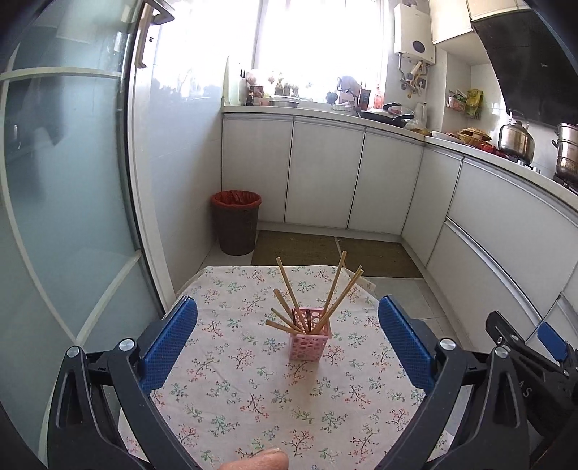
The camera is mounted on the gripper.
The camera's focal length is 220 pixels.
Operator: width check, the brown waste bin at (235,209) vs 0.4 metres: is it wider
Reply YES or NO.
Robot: NO
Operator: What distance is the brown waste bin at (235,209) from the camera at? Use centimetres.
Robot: 104.8 centimetres from the camera.
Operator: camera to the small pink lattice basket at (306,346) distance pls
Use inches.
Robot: Somewhere near 15.8 inches.
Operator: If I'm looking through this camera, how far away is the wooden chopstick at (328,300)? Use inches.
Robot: 17.3 inches from the camera.
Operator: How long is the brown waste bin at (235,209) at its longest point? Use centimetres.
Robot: Estimated 36.9 centimetres.
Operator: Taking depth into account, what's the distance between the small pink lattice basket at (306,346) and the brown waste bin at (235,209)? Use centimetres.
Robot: Best guess: 78.9 centimetres.
